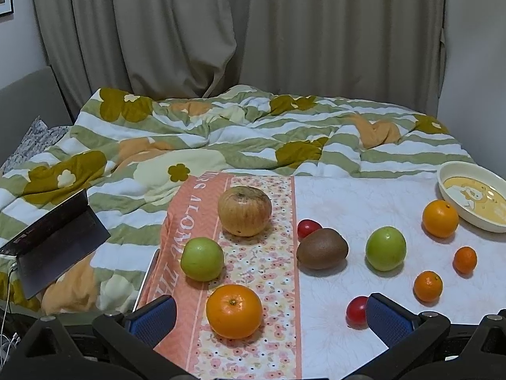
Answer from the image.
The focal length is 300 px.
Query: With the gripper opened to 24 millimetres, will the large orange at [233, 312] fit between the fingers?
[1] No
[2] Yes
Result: [1] No
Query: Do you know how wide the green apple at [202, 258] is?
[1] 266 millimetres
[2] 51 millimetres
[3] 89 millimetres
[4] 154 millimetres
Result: [2] 51 millimetres
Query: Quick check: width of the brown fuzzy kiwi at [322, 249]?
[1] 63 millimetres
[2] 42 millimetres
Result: [1] 63 millimetres
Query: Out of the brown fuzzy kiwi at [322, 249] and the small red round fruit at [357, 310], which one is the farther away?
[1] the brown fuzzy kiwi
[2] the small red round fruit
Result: [1] the brown fuzzy kiwi
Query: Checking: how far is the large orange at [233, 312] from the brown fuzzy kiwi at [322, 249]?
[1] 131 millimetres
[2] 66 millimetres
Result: [1] 131 millimetres
